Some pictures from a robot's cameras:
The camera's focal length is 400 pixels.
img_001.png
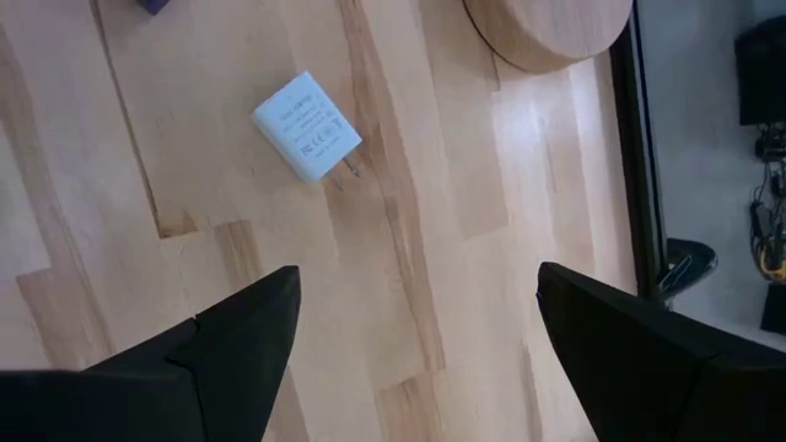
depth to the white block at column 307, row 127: 20.4 centimeters
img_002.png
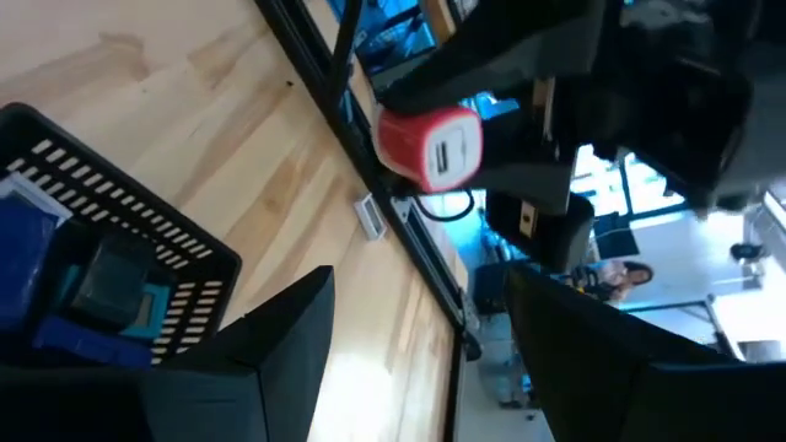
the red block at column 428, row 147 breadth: 2.8 centimeters
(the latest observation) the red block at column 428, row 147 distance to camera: 13.9 centimeters
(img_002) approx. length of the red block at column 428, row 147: 4.1 centimeters
